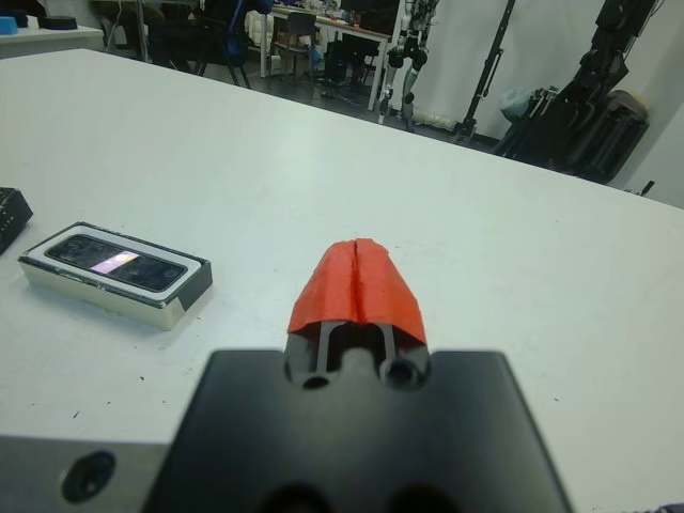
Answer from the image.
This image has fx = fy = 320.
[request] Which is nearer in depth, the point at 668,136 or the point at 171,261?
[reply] The point at 171,261 sits closer.
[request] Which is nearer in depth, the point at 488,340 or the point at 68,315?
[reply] The point at 68,315 sits closer.
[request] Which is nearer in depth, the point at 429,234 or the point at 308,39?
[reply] The point at 429,234 sits closer.
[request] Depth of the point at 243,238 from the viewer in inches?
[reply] I'd say 10.9in.
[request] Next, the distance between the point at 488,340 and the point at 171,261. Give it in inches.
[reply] Roughly 9.0in in a straight line.
